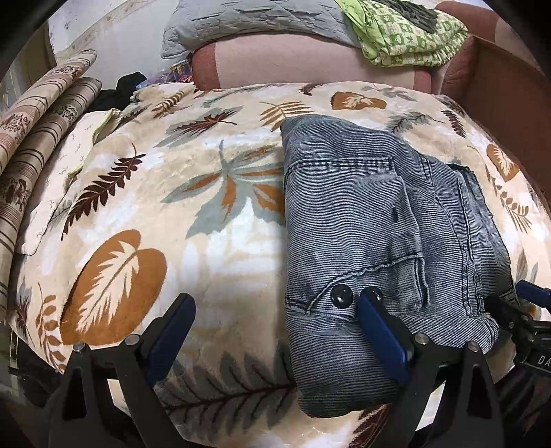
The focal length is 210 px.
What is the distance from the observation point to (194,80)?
49.5cm

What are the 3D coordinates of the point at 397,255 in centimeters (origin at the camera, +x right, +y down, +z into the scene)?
(7.0, 1.1, 10.7)

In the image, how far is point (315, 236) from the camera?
12.4cm

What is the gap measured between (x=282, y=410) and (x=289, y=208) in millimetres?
136

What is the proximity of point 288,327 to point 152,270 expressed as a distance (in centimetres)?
12.1

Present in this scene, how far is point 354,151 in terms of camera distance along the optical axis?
0.148 m

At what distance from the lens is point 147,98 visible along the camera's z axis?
0.457 metres

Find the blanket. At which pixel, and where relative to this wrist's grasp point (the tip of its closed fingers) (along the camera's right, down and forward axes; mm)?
(193, 241), offset (-69, -31, 40)

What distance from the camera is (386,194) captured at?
0.129 meters

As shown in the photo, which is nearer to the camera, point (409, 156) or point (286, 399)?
point (286, 399)

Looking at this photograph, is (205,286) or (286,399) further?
(205,286)

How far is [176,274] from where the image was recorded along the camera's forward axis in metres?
0.153

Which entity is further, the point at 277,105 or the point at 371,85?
the point at 371,85

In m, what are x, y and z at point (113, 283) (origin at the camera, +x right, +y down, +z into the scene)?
(-0.146, 0.042, 0.148)

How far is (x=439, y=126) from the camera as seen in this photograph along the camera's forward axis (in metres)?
0.258

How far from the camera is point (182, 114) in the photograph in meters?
0.367

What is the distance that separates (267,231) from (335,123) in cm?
11.2

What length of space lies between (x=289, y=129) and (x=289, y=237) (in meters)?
0.115
